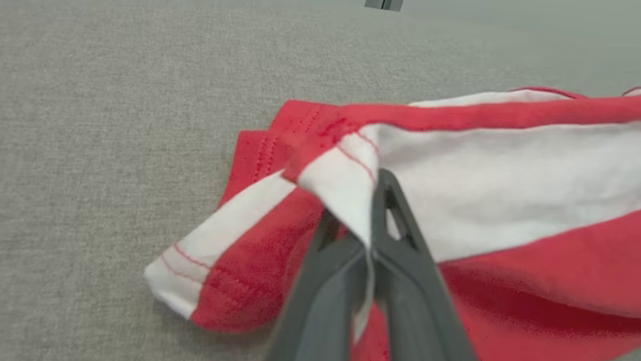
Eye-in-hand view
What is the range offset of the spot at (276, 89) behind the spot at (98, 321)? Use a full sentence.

From the viewpoint, the spot at (276, 89) is farther than the spot at (98, 321) by approximately 9.8 cm.

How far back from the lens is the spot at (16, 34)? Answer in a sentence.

The distance between the camera and the spot at (16, 34) comes out to 24.4 cm.

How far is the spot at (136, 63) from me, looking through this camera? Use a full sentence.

Relative to the camera, the spot at (136, 63) sits at a depth of 24.0 cm.

